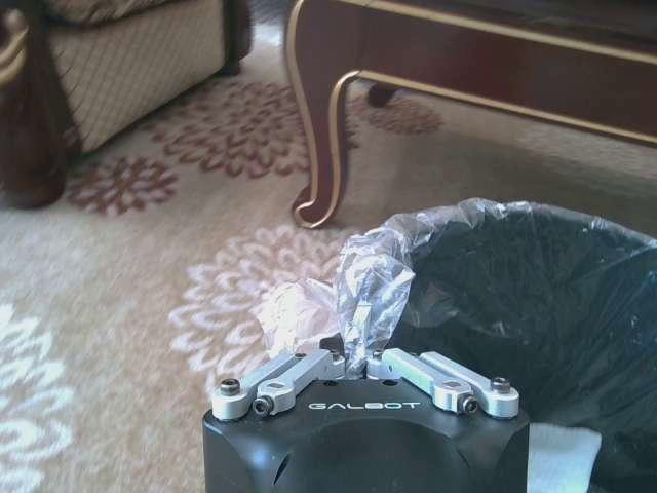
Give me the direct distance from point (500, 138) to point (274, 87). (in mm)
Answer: 716 millimeters.
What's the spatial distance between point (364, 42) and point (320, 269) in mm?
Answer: 367 millimeters.
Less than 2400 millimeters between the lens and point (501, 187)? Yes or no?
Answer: Yes.
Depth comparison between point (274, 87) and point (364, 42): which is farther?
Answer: Point (274, 87).
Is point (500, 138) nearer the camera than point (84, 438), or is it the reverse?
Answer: Point (84, 438).
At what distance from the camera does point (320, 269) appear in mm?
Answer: 721 millimeters.
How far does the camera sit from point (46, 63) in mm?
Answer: 656 millimeters.
